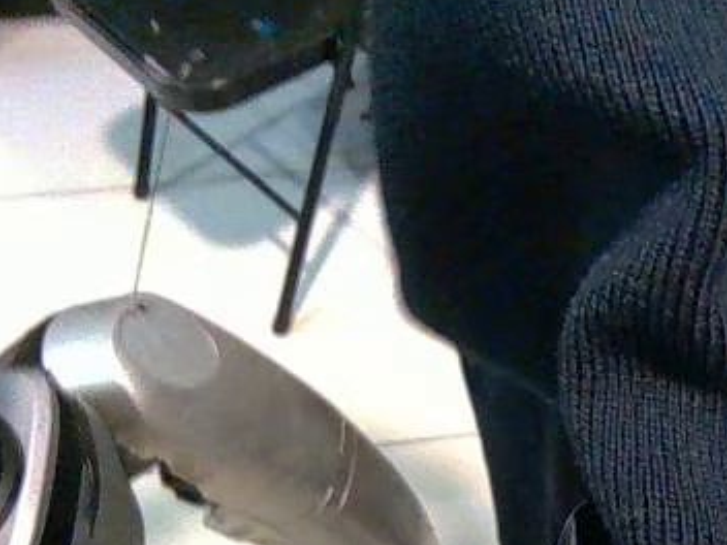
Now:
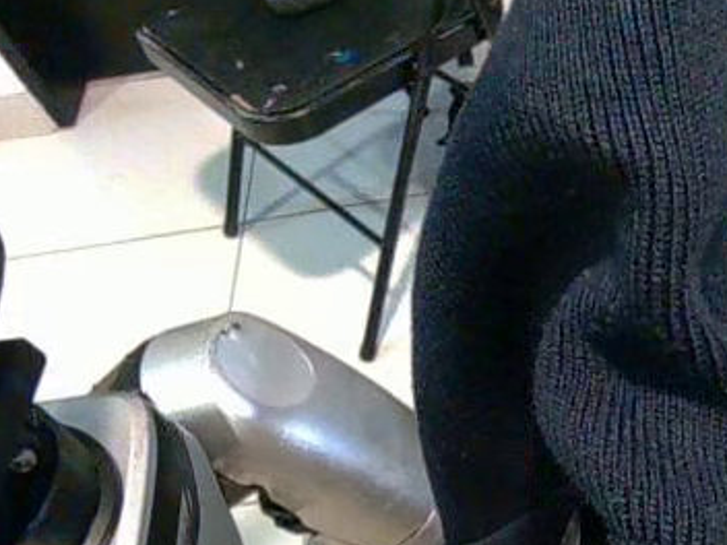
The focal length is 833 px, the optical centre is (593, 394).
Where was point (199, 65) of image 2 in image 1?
[110, 21]
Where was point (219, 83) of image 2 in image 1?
[132, 43]
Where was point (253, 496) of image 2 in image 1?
[153, 469]
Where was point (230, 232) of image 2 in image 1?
[140, 194]
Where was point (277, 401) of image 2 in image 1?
[180, 380]
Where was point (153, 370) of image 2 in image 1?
[56, 346]
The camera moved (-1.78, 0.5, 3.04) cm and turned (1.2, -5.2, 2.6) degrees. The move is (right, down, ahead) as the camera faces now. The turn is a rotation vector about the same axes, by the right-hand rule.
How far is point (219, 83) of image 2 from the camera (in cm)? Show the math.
Match in image 1: (132, 43)
Lens distortion: small
Corrected for the turn = (132, 43) rotated by (-1.2, 5.2, -2.6) degrees = (216, 97)
Shift in y = 97 - 83 = 14 px
Pixels from centre = 97 - 394 = -297 px
Depth = (focal length × move down - pixels from centre × move ahead) / shift = (833 × 0.5 - (-297) × 3.04) / 14 = (416.5 - (-902.88)) / 14 = 1319.38 / 14 = 94.2 cm
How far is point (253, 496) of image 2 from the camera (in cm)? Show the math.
Match in image 1: (153, 469)
Lens distortion: small
Corrected for the turn = (153, 469) rotated by (-1.2, 5.2, -2.6) degrees = (249, 501)
Shift in y = 501 - 496 = 5 px, too small to triangulate
Estimated depth ≈ 38.5 cm
